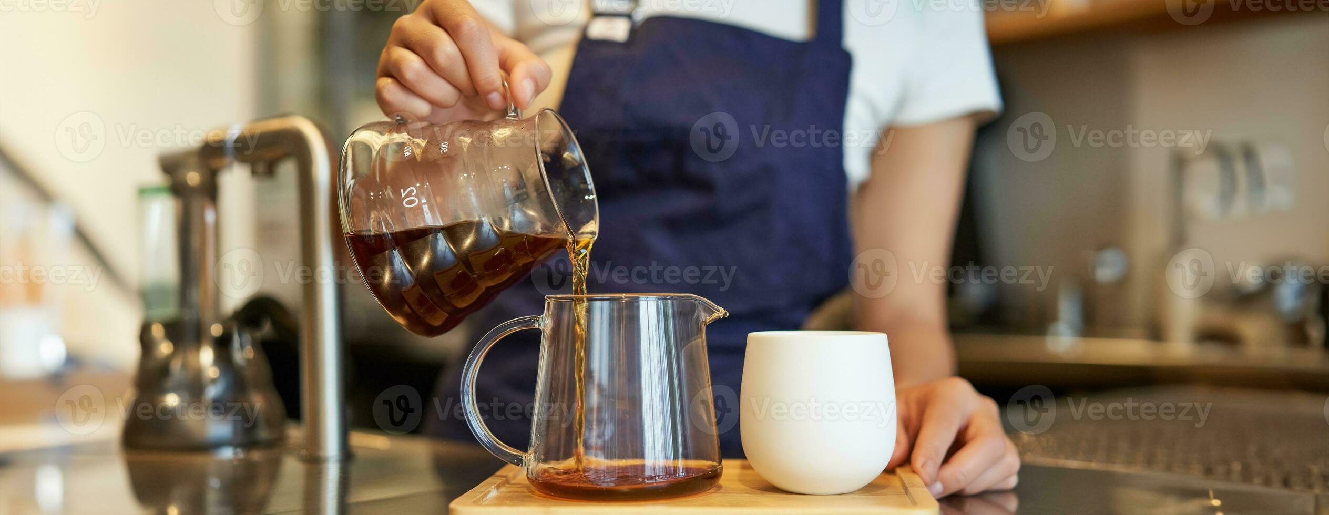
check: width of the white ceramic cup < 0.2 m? Yes.
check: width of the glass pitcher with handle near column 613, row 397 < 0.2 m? Yes.
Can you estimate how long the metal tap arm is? 0.255 m.
